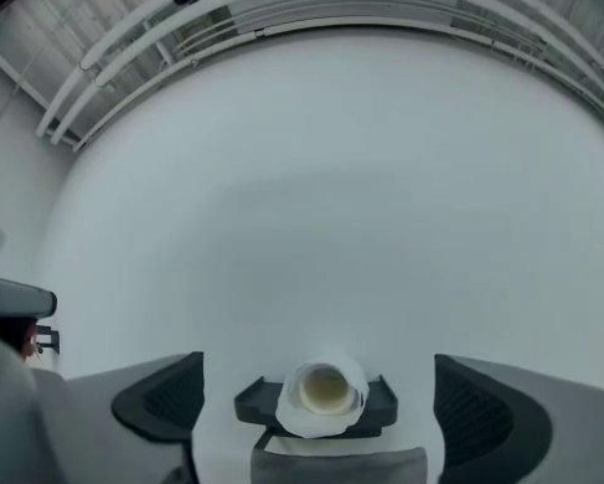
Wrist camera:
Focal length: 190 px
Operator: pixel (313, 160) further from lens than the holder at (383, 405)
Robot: yes
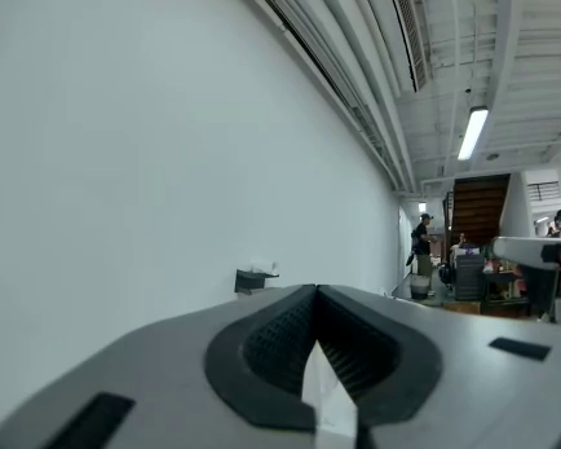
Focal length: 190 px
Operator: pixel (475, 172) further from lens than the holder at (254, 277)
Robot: yes
